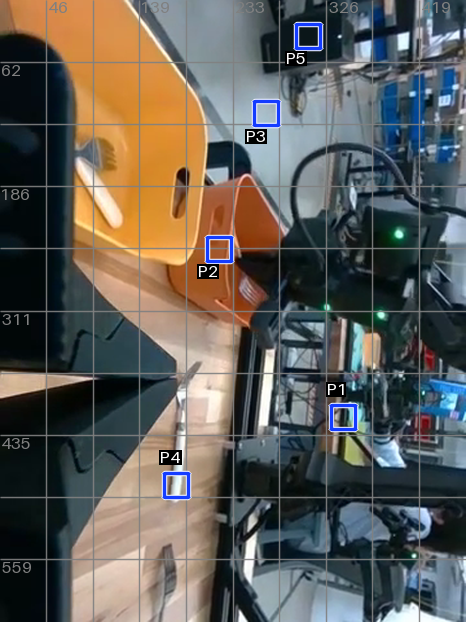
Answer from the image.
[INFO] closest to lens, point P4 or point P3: point P4
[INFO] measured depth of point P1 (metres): 1.69
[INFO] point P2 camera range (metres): 0.43
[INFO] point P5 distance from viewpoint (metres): 2.96
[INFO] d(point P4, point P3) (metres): 3.12
